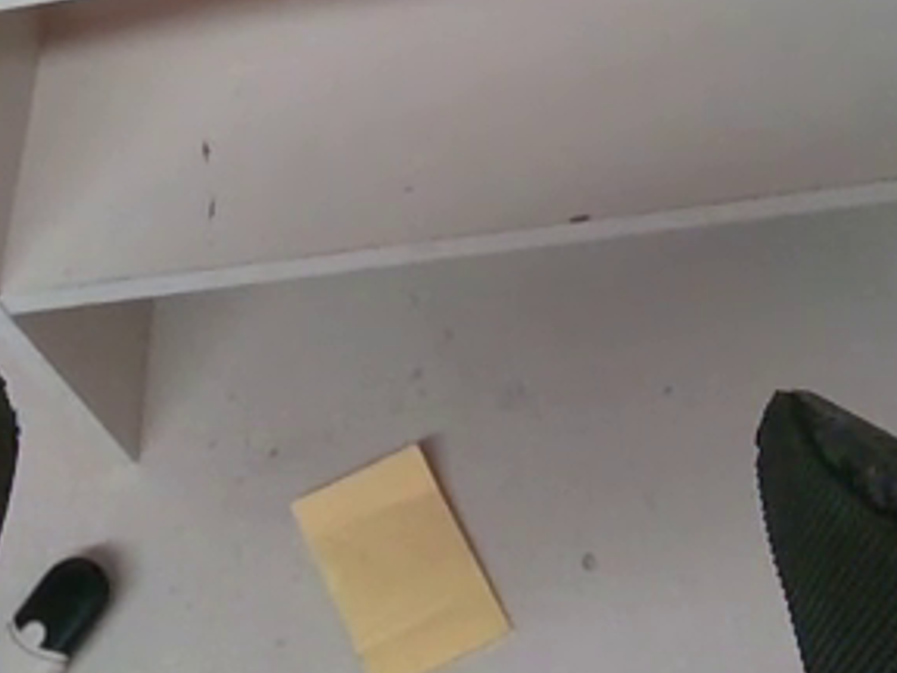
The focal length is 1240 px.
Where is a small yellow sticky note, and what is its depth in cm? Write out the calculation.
Position in the image: (406, 581)
Opposite edges: (353, 479), (445, 663)
Span in the image = √((445 − 353)² + (663 − 479)²) = 206 px
Real span ≈ 7.3 cm
Depth = focal length × real span / span in the image = 1240 × 7.3 / 206 = 43.9 cm
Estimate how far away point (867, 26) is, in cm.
38.0
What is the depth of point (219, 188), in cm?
39.3
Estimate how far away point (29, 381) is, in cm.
51.5
